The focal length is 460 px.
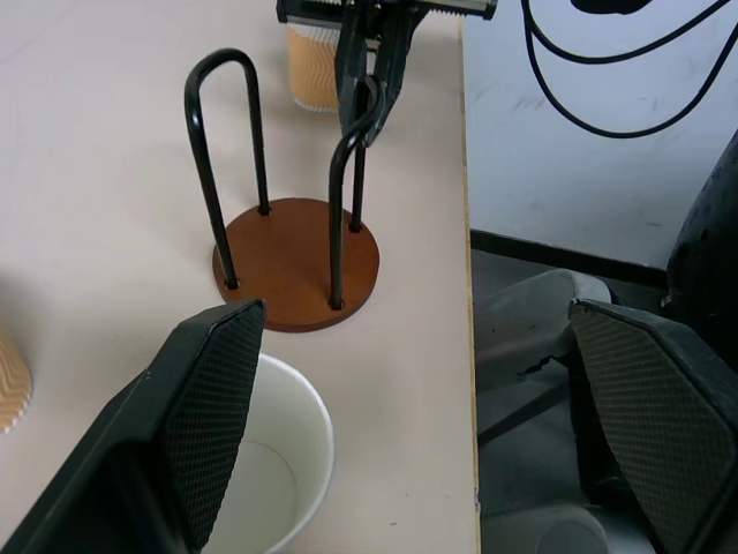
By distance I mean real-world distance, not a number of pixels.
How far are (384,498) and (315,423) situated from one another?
0.092 meters

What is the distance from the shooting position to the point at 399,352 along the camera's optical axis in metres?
0.274

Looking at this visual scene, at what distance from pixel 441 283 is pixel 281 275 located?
0.105 m

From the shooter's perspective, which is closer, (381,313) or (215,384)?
(215,384)

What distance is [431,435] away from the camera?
249 mm

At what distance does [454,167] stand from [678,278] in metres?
0.186

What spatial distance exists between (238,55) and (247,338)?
167mm

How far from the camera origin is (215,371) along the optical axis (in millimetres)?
74

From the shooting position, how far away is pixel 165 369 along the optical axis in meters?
0.067

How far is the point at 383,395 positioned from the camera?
257mm

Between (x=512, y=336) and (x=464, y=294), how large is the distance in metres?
0.236

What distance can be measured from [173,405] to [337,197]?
0.533ft

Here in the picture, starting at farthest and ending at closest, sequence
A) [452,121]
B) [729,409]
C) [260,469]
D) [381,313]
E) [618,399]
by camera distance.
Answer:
1. [452,121]
2. [381,313]
3. [260,469]
4. [618,399]
5. [729,409]

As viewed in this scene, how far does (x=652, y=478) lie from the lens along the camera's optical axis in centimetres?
7.4

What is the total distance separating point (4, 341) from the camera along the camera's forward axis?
0.193 meters

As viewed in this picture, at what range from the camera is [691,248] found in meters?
0.315

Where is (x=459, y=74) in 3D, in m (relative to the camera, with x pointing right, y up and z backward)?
(0.092, 0.209, -0.461)

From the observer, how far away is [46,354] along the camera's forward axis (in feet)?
0.785

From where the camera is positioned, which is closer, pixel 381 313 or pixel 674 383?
pixel 674 383

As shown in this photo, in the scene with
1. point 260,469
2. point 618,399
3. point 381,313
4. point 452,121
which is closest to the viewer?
point 618,399

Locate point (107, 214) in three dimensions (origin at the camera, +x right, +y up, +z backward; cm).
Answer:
(-17.2, 4.3, -29.7)

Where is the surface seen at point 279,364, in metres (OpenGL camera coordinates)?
(-0.032, -0.031, -0.165)
